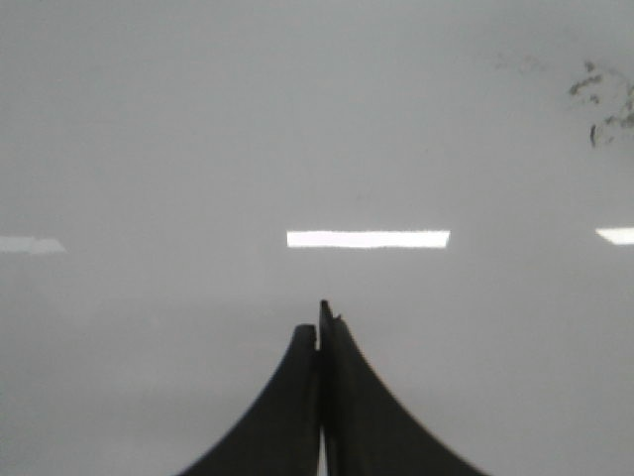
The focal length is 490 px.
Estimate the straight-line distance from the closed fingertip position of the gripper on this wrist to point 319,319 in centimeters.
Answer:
20.7

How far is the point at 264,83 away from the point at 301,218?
0.098 m

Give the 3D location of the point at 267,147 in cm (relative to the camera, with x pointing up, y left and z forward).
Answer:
(5.4, 3.1, 33.4)

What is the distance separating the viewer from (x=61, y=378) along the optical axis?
32.9 centimetres

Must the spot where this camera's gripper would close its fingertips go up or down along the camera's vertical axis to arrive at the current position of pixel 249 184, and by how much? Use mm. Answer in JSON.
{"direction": "up", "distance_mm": 60}

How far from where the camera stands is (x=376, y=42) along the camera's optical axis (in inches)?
13.36

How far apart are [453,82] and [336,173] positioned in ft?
0.332

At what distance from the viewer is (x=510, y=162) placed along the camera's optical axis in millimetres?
328

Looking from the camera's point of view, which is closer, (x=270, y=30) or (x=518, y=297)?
(x=518, y=297)

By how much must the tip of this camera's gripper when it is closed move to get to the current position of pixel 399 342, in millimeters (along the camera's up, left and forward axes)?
(-43, -53, 201)

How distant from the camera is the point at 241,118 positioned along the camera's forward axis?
337 mm

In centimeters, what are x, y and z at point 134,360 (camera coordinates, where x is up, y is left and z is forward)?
(-8.9, 12.0, 32.7)

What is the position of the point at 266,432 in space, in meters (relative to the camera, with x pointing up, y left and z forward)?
(-0.030, 0.007, 0.071)

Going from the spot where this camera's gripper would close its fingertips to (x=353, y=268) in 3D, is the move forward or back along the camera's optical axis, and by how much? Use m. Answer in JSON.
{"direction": "forward", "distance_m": 0.207}

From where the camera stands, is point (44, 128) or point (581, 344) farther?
point (44, 128)

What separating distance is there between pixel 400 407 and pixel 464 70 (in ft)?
0.997

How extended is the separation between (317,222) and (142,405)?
0.547ft

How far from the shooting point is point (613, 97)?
1.087 feet

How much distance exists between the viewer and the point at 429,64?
337mm

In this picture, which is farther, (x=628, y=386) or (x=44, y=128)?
(x=44, y=128)

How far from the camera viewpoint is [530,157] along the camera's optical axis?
32.8cm

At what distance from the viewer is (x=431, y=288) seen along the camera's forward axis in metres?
0.320

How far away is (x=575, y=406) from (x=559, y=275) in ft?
0.270

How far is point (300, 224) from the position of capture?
1.075 feet

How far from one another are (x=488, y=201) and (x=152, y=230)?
0.746 ft
